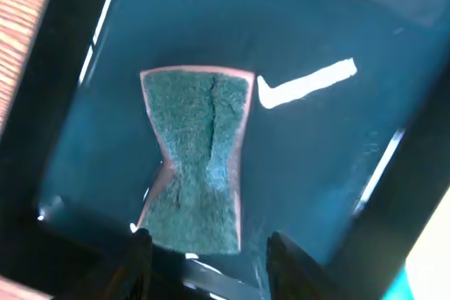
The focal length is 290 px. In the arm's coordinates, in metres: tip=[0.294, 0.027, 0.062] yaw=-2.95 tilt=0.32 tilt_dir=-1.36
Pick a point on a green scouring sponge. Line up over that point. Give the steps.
Green scouring sponge: at (192, 151)
Where the gripper would land: (209, 200)
Gap right in the image ≈ -0.007 m
Gap up in the image ≈ 0.025 m
Image right, in the arm's axes = (cos(yaw), sin(yaw)) = (cos(-2.95), sin(-2.95)) = (-0.982, -0.190)
Image up, in the arm's axes = (-sin(yaw), cos(yaw)) = (0.190, -0.982)
Move = gap right * image right + gap up * image up = -0.007 * (-0.982, -0.190) + 0.025 * (0.190, -0.982) = (0.012, -0.023) m
New position = tip + move = (0.294, 0.027) + (0.012, -0.023) = (0.306, 0.004) m
Distance to move = sqrt(0.012^2 + (-0.023)^2) = 0.026 m
Lined up already (within 0.02 m)? 0.026 >= 0.02, so no
